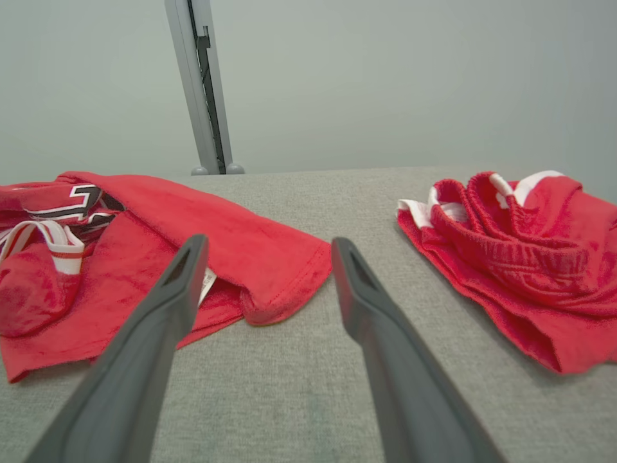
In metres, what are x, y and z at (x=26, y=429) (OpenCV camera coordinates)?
(-0.134, 0.095, 0.130)

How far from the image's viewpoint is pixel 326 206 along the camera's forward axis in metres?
0.295

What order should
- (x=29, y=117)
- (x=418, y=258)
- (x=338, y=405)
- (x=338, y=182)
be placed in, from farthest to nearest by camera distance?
(x=29, y=117) > (x=338, y=182) > (x=418, y=258) > (x=338, y=405)

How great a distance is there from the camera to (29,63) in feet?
1.651

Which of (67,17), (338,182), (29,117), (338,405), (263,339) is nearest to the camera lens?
(338,405)

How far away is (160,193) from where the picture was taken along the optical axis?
223 millimetres

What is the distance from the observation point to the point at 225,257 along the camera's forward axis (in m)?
0.189

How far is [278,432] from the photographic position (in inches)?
5.46

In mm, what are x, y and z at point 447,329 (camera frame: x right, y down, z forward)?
(78, 55, 186)

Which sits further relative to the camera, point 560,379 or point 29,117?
point 29,117

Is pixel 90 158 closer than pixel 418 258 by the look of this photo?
No

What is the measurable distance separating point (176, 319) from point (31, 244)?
0.581 feet

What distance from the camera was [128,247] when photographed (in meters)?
0.193

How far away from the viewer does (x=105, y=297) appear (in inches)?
6.95

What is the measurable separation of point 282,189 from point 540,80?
0.563 metres

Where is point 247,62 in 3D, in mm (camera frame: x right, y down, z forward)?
(-110, -305, 546)

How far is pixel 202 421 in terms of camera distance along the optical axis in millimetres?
140

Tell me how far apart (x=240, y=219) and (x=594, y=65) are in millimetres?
721

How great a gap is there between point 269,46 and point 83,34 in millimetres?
328

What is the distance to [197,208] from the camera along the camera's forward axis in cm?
21.7

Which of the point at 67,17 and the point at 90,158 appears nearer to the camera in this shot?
the point at 67,17

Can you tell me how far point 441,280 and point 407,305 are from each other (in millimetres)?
35

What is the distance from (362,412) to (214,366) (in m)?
0.077
